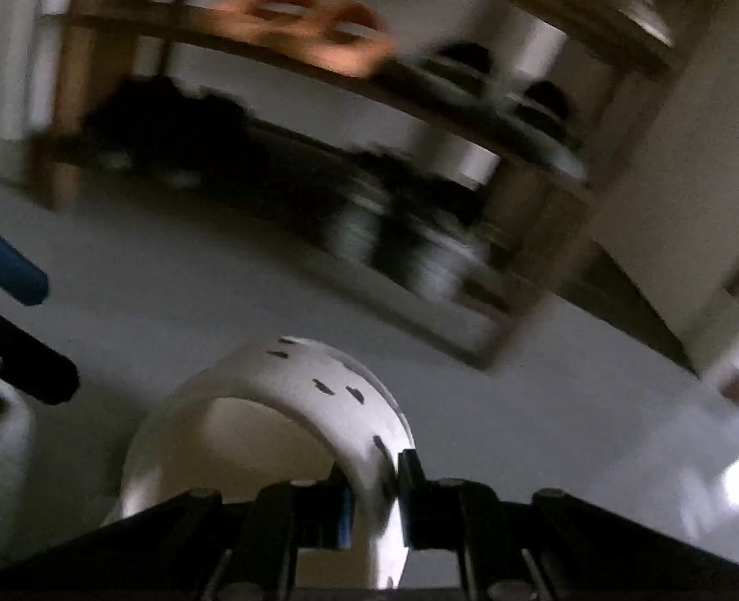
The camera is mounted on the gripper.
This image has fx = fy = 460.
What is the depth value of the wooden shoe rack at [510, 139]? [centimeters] ~41.4 cm
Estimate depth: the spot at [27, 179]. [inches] ~21.0 in
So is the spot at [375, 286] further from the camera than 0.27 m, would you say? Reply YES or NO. YES
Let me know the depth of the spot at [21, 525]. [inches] ~9.2 in
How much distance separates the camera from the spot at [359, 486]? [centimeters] ~10.4 cm
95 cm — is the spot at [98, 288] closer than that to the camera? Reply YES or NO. YES
